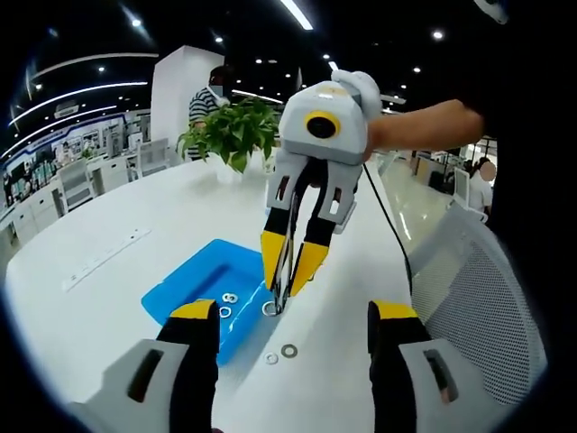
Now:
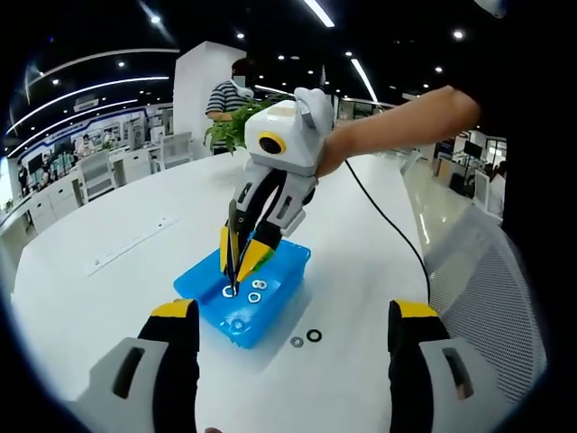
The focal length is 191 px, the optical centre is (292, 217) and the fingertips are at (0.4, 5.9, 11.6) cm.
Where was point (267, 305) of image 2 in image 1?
[241, 319]
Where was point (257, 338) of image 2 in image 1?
[230, 355]
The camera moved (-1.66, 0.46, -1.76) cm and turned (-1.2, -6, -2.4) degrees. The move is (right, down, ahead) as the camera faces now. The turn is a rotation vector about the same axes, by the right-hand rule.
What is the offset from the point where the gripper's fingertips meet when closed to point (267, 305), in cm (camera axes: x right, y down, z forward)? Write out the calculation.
Match in image 1: (241, 319)
Lens distortion: too large to triangulate
Depth ≈ 19.2 cm
Right of the camera ≈ -2.7 cm
Down from the camera ≈ 9.7 cm
Offset = (right, down, depth) - fingertips = (-2.7, 9.7, 19.2) - (0.4, 5.9, 11.6) = (-3.1, 3.8, 7.6) cm
Is that point where the fingertips would close? no
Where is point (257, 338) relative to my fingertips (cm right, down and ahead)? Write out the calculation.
Match in image 1: (230, 355)
Lens distortion: too large to triangulate
Depth ≈ 19.1 cm
Right of the camera ≈ -4.1 cm
Down from the camera ≈ 14.5 cm
Offset = (right, down, depth) - fingertips = (-4.1, 14.5, 19.1) - (0.4, 5.9, 11.6) = (-4.5, 8.6, 7.5) cm
Is that point where the fingertips would close? no
